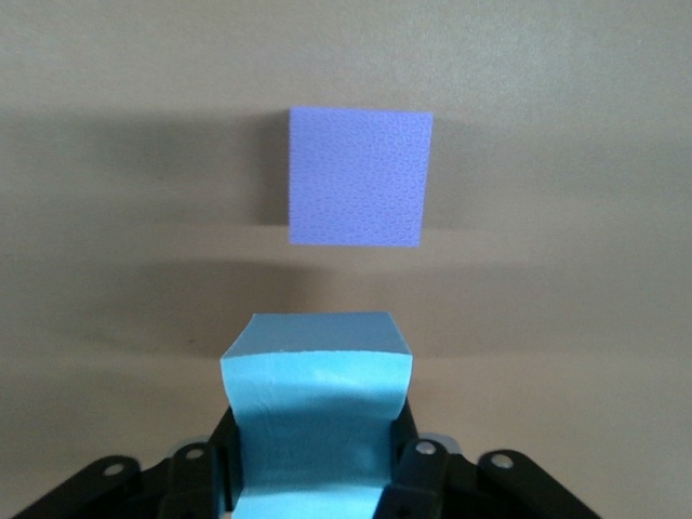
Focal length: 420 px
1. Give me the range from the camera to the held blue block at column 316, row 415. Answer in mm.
It's roughly 132 millimetres from the lens.
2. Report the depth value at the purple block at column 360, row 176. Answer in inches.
7.0 inches, roughly.
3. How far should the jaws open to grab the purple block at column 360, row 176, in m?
Best guess: 0.059 metres.
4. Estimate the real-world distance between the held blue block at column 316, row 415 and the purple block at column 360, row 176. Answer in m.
That's roughly 0.097 metres.
